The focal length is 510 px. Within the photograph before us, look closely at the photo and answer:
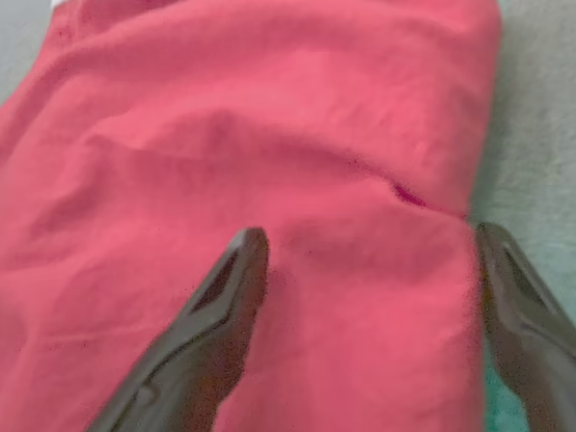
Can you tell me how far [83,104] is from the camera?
0.461 ft

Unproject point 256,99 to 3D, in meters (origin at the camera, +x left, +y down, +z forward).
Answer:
(0.007, -0.026, 0.114)

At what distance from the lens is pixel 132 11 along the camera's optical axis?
15.6cm

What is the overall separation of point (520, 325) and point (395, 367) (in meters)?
0.02

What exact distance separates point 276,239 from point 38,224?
56mm

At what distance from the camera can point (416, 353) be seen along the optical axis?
0.09 meters

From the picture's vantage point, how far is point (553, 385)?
0.217 ft

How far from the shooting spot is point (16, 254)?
120 mm

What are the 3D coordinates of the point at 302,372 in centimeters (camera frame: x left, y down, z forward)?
(-0.3, 2.9, 9.6)

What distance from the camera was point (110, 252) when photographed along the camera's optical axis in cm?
11.3

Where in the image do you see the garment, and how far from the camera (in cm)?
(238,140), 11.2 cm

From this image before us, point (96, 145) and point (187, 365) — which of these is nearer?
point (187, 365)

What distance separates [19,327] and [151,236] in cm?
3.1

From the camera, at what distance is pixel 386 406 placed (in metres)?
0.09

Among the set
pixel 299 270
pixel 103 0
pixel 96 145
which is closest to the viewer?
pixel 299 270

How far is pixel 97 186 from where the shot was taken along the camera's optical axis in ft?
0.41

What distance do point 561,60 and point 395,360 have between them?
8.6cm

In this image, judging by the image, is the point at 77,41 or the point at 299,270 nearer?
the point at 299,270
